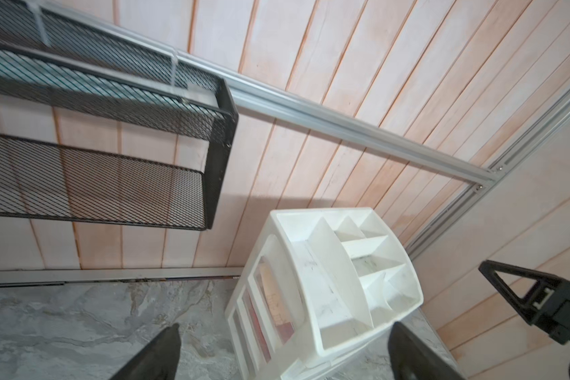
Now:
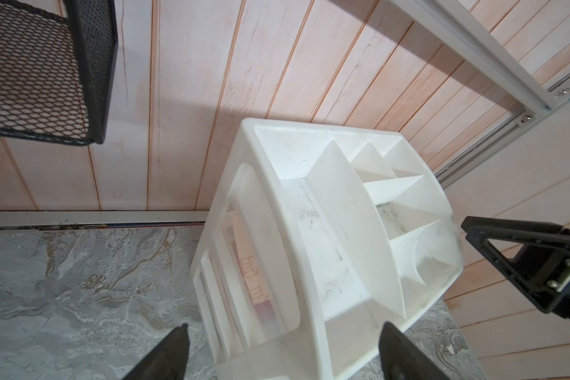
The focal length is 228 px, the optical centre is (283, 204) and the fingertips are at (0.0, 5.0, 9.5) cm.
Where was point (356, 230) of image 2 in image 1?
[342, 272]
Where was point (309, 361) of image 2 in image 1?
[309, 341]
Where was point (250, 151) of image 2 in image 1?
[274, 227]
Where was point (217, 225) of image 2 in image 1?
[251, 273]
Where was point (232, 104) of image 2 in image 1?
[258, 193]
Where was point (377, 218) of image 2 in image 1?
[350, 263]
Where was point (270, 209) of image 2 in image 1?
[286, 257]
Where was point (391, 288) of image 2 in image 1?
[363, 310]
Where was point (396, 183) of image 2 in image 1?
[367, 241]
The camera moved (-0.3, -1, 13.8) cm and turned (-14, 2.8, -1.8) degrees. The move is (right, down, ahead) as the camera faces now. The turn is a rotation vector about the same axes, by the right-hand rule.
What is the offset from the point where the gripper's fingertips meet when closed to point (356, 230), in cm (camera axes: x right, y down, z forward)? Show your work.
Match in image 1: (342, 272)
Lens distortion: small
Corrected for the turn = (342, 272) rotated by (14, -2.8, 1.8) degrees = (327, 216)
Parallax in x = 327 - 356 = -29 px
Pixels from centre = 327 - 283 = 44 px
Depth = (focal length × move right - pixels from centre × move ahead) / parallax = (228 × (-0.3) - 44 × 13.8) / (-29) = (-68.4 - 607.2) / (-29) = -675.6 / (-29) = 23.3 cm
Right of the camera ≈ 7.5 cm
Down from the camera ≈ 2.5 cm
Offset = (right, down, depth) - fingertips = (7.5, 2.5, 23.3) - (0.0, 5.0, 9.5) = (7.5, -2.5, 13.8) cm
Between the fingers? no
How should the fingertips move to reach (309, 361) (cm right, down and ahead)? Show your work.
Match in image 1: (309, 341)
Lens distortion: small
Corrected for the turn = (309, 341) rotated by (14, -2.8, 1.8) degrees = (293, 274)
Parallax in y = 274 - 361 = -87 px
Pixels from centre = 274 - 204 = 70 px
Depth = (focal length × move down - pixels from centre × move ahead) / parallax = (228 × (-1) - 70 × 13.8) / (-87) = (-228 - 966) / (-87) = -1194 / (-87) = 13.7 cm
Right of the camera ≈ 1.6 cm
Down from the camera ≈ 8.9 cm
Offset = (right, down, depth) - fingertips = (1.6, 8.9, 13.7) - (0.0, 5.0, 9.5) = (1.6, 3.9, 4.2) cm
Between the fingers? no
